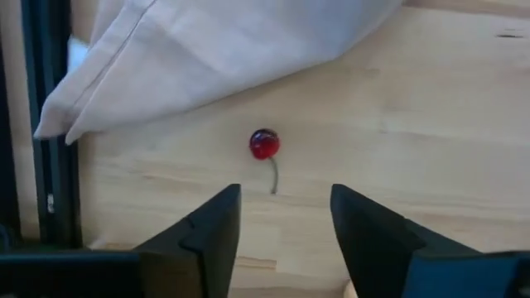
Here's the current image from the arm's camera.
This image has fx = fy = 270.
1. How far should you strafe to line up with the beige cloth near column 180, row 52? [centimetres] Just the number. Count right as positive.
-6.9
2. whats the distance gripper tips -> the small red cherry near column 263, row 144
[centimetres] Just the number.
8.9
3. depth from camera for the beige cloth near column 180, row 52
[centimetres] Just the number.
18.2
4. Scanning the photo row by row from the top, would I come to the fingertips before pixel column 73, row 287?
yes
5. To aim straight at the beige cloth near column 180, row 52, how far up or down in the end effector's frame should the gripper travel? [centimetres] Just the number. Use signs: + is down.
-5.7
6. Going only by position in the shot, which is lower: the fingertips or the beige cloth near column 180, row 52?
the fingertips
